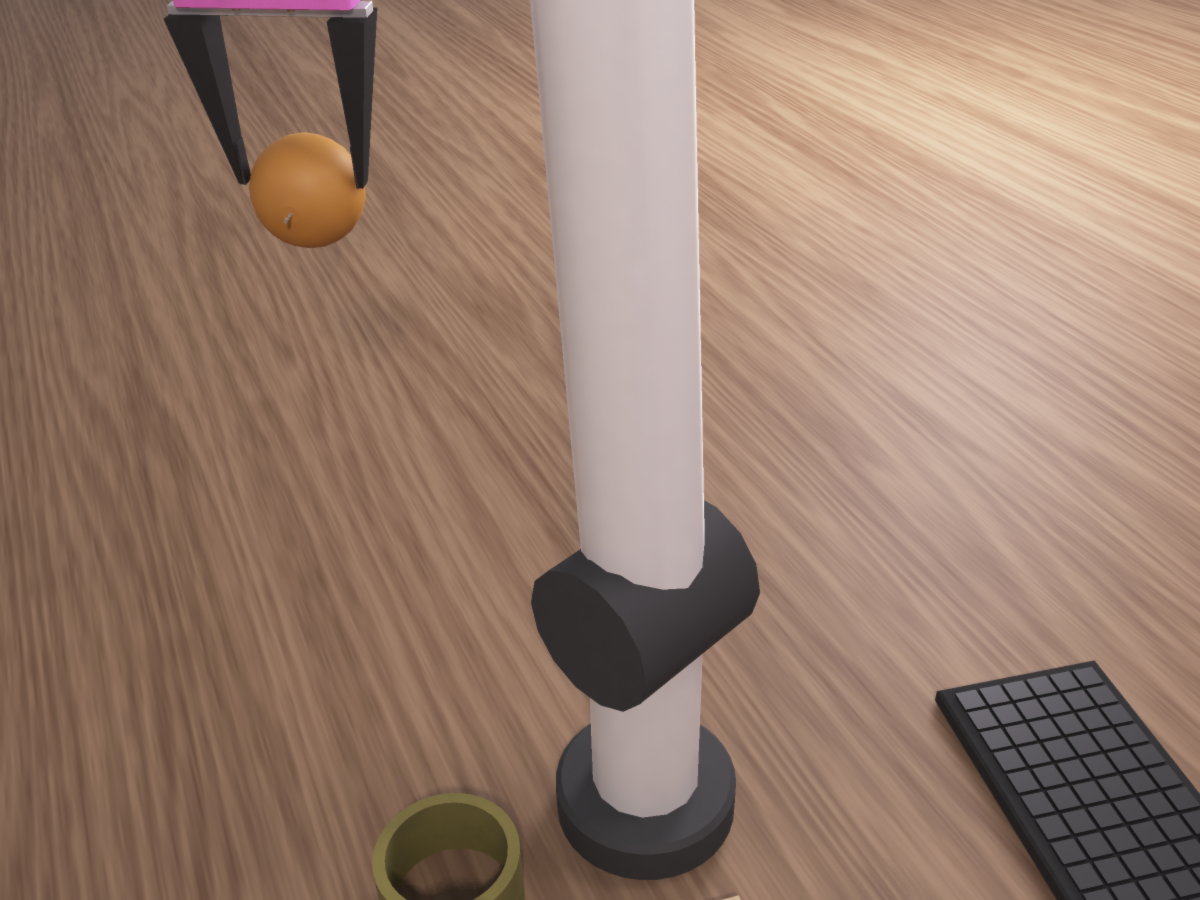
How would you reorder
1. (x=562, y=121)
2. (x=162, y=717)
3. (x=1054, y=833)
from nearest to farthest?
(x=562, y=121)
(x=1054, y=833)
(x=162, y=717)

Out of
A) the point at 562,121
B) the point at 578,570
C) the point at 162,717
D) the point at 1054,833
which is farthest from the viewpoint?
the point at 162,717

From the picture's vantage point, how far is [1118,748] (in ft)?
2.71

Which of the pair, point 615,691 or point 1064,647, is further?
point 1064,647

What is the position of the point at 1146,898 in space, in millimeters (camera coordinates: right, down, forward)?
(339, 278, 731)

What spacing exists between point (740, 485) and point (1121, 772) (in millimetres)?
418

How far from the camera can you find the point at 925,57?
2127 millimetres

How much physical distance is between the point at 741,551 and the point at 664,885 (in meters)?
0.24

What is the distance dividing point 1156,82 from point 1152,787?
61.96 inches

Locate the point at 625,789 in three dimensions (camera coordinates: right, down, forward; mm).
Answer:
(16, 217, 752)

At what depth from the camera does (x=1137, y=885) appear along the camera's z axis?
0.74 metres

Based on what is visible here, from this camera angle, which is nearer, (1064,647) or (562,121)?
(562,121)

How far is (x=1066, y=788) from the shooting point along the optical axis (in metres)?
0.80

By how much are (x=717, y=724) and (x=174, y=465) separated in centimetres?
60.6

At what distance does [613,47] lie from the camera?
0.49m

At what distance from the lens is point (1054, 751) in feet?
2.69

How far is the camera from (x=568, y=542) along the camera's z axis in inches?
41.07

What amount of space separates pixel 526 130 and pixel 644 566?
53.73 inches

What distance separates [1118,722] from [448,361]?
2.510 ft

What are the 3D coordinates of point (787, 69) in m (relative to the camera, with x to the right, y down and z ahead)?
(0.333, -0.675, 2.089)

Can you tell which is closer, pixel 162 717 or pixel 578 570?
pixel 578 570

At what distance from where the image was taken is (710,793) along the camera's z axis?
0.78m

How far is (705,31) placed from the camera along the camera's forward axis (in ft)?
7.50
